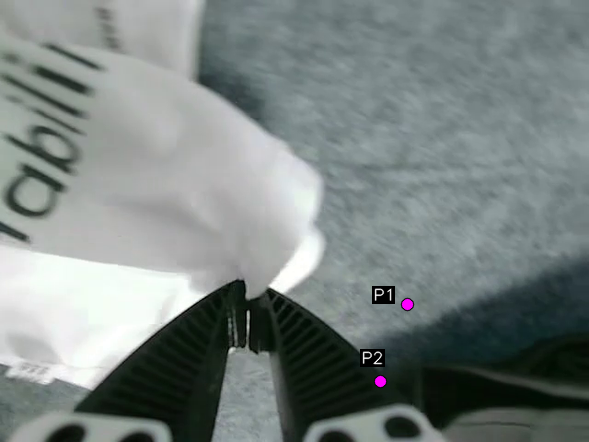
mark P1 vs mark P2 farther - Mark P1
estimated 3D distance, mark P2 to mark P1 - 8.6 cm
